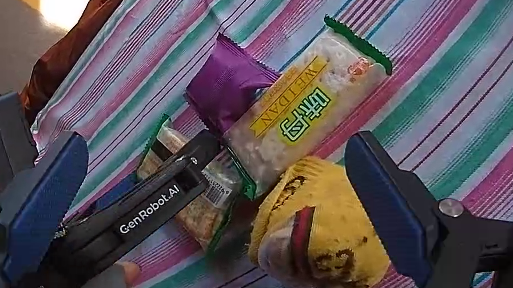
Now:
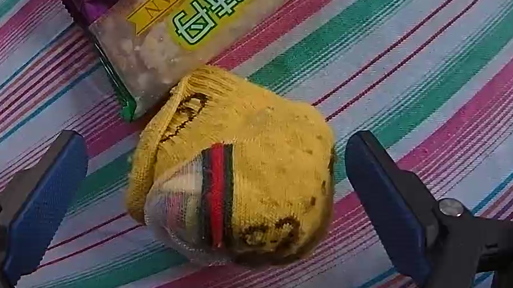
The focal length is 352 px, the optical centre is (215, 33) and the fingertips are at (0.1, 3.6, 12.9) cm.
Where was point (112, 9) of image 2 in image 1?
[238, 121]
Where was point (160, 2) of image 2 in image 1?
[271, 113]
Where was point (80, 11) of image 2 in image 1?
[216, 126]
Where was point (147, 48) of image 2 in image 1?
[263, 147]
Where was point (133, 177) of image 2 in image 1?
[253, 235]
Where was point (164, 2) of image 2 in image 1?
[274, 113]
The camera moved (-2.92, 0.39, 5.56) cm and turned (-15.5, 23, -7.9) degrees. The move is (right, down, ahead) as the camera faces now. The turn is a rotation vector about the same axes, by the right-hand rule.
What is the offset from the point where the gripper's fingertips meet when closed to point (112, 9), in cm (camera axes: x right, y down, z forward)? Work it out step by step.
Match in image 1: (238, 121)
Lens distortion: too large to triangulate
Depth ~ 15.2 cm
Right of the camera ~ -4.6 cm
Down from the camera ~ -1.1 cm
From the fingertips = (right, down, depth) - fingertips = (-4.6, -1.1, 15.2) - (0.1, 3.6, 12.9) = (-4.7, -4.7, 2.3) cm
Between the fingers? no
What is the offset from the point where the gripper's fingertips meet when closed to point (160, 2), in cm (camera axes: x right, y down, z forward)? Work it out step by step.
Match in image 1: (271, 113)
Lens distortion: small
Corrected for the turn = (271, 113) rotated by (15.5, -23, 7.9) degrees = (122, 13)
Disparity in x = 122 - 160 = -38 px
Pixels from centre = 122 - 215 = -93 px
Depth = (focal length * move right - pixels from centre * move ahead) / disparity = (352 * (-2.92) - (-93) * 5.56) / (-38) = (-1027.84 - (-517.08)) / (-38) = -510.76 / (-38) = 13.4 cm
Right of the camera = (x - centre x) * depth / focal length = (160 - 215) * 13.4 / 352 = -2.1 cm
Down from the camera = (y - centre y) * depth / focal length = (2 - 33) * 13.4 / 352 = -1.2 cm
From the fingertips = (right, down, depth) - fingertips = (-2.1, -1.2, 13.4) - (0.1, 3.6, 12.9) = (-2.2, -4.8, 0.5) cm
Between the fingers? no
